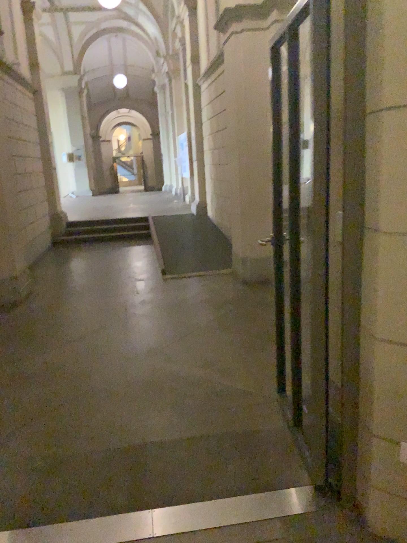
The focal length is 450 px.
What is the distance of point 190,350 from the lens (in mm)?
3678

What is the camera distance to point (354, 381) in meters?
2.07

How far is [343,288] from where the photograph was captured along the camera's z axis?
2227 millimetres

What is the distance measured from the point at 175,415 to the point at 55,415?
0.75 metres

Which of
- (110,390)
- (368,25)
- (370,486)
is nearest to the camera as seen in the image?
(368,25)

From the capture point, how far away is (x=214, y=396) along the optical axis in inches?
115

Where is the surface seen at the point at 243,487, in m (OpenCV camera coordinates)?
(0.19, 1.03, 2.10)

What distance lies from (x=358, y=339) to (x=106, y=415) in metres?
1.64

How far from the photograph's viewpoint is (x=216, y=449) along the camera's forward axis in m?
2.37

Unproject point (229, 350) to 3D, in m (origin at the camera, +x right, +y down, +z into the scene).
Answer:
(0.21, 0.68, 3.64)

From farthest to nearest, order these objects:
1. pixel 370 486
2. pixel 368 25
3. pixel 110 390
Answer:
pixel 110 390, pixel 370 486, pixel 368 25

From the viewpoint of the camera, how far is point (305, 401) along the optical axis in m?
2.73

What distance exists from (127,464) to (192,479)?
1.18 ft

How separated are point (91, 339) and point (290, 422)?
2.08m

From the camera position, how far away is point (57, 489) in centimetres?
213

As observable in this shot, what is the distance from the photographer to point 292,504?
1.98 meters

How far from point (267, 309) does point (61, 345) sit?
6.54ft

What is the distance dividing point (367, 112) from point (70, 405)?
2.41m

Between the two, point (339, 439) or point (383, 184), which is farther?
point (339, 439)

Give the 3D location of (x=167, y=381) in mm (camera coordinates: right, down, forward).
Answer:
(-245, 811, 3148)

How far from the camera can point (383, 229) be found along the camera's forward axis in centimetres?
158

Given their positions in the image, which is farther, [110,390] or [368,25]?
[110,390]

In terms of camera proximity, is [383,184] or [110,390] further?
[110,390]
